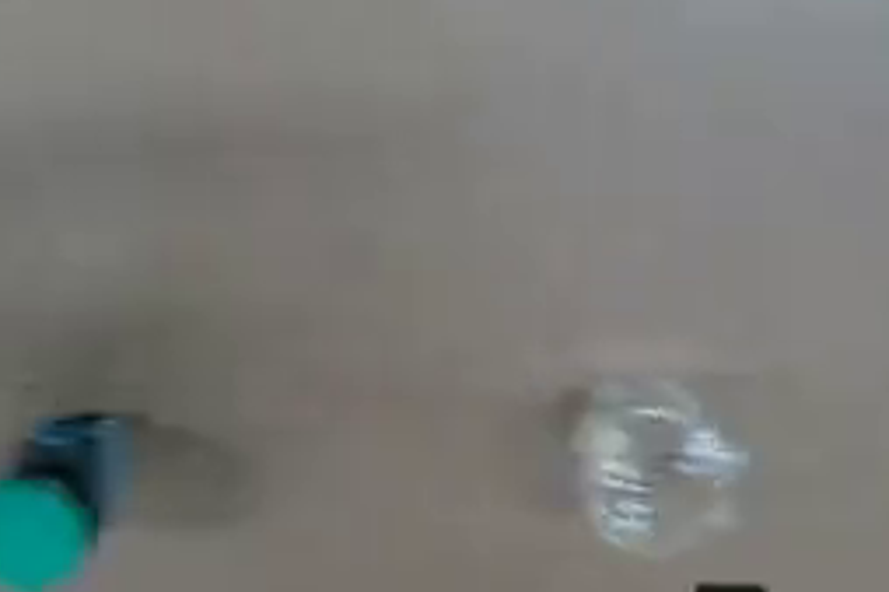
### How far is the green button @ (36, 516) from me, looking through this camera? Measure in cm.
I'd say 43.3 centimeters.

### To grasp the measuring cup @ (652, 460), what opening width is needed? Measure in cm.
Maybe 6.2 centimeters.

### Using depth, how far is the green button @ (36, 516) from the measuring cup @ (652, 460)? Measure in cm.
Close to 21.9 centimeters.

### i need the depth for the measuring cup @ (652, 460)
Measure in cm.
I'd estimate 49.5 centimeters.

